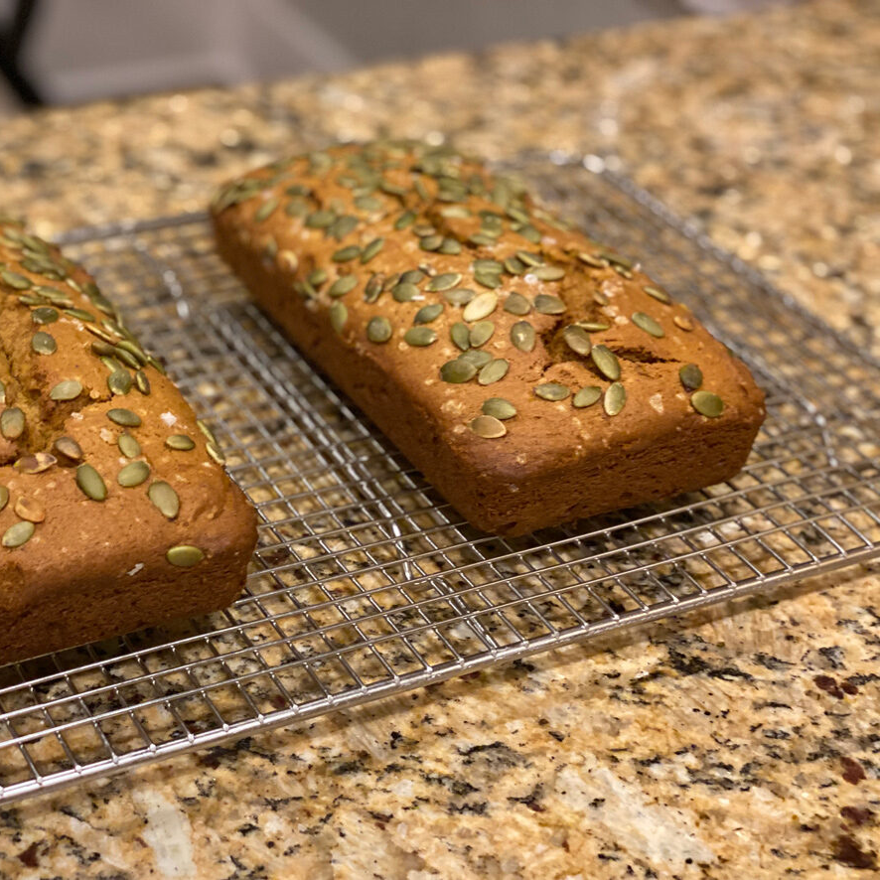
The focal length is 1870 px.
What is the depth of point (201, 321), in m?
0.706
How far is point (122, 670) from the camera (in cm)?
56.4
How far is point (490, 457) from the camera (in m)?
0.591
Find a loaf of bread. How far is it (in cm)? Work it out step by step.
Location: (488, 334)
Edges: (228, 185), (731, 475)
Apparent size = √((731 − 228)² + (475 − 185)²) = 581 px
Physical size ≈ 19.5 cm
Depth = focal length × physical size ÷ apparent size = 1870 × 19.5 ÷ 581 = 62.8 cm
